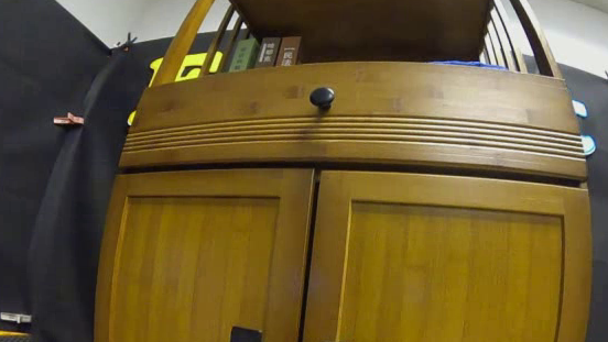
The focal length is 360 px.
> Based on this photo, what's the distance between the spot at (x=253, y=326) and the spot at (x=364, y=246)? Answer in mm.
144mm
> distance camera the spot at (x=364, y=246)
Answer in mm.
320mm, roughly.
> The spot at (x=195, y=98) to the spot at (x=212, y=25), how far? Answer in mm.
About 1104mm.
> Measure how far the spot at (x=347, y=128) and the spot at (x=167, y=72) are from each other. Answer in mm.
Close to 355mm.
